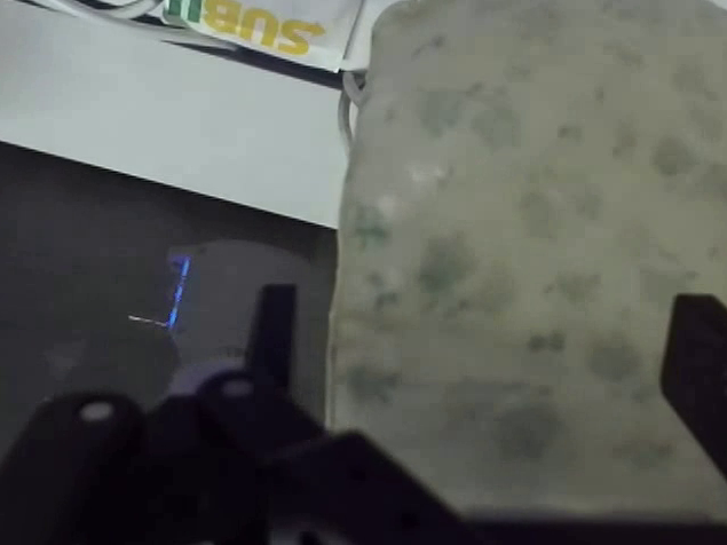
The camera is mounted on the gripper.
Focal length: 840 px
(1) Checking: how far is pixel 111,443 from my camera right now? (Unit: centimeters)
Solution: 10.5
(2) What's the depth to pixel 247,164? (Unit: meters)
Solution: 0.680
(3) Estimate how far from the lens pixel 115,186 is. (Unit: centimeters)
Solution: 73.9
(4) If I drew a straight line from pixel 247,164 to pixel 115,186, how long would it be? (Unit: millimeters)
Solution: 140
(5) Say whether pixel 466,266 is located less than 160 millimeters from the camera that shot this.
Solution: no
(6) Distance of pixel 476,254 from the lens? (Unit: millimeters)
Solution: 208
